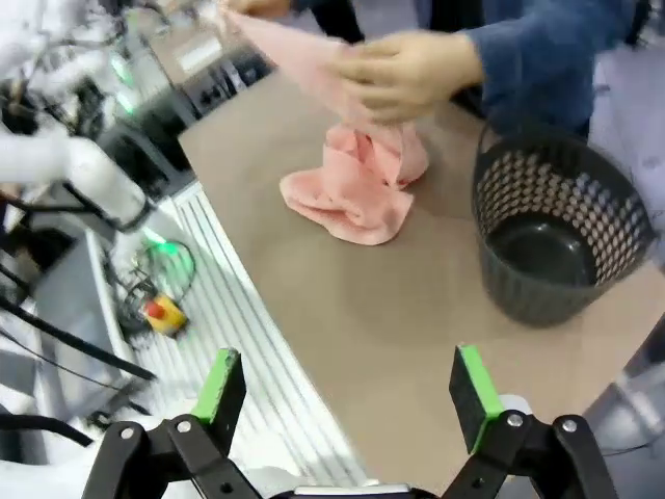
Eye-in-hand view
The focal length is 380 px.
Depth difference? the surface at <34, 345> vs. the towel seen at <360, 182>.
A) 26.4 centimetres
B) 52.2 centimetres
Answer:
A
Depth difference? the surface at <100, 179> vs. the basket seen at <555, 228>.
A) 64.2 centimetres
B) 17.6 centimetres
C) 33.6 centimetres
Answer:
B
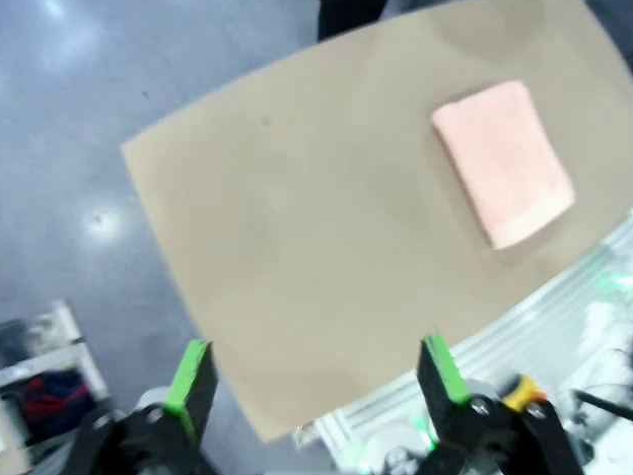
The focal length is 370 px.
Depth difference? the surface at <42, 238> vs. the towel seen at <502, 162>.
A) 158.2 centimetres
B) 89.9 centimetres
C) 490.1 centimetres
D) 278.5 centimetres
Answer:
B
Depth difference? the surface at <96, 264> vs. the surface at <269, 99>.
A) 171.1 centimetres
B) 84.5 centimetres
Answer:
B
